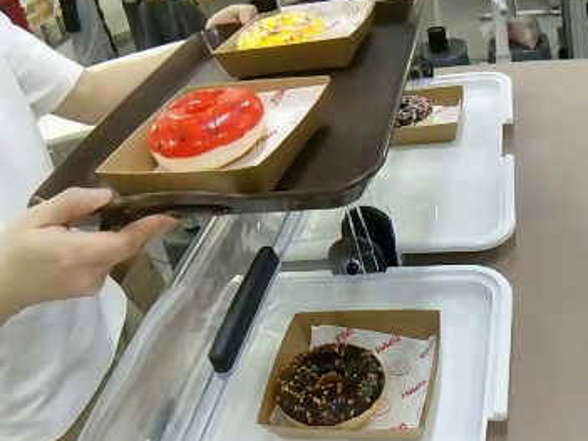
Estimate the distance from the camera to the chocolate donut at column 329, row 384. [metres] 0.511 m.
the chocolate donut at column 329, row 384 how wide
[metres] 0.093 m.
